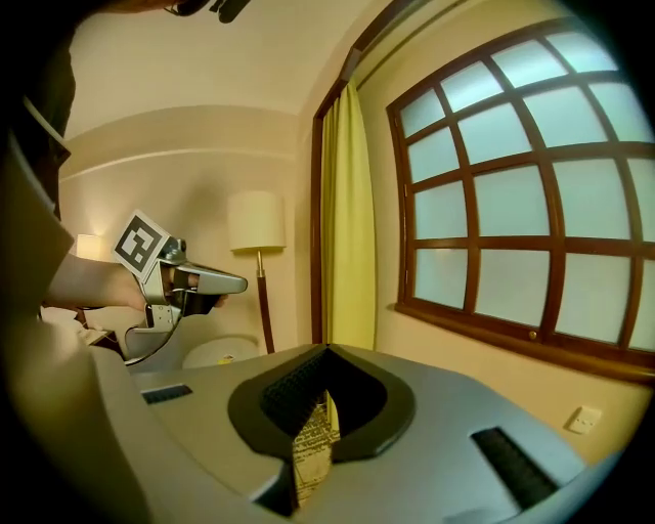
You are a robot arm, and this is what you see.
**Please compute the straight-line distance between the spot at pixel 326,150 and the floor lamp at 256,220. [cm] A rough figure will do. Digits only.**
61

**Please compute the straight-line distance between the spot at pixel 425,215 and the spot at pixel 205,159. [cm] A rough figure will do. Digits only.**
180

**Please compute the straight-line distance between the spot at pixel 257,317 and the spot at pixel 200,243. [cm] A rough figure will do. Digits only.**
81

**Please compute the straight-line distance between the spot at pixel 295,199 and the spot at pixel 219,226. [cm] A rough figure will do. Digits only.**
73

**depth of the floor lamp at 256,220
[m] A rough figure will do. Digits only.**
0.91

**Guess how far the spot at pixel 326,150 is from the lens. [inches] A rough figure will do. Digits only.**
31

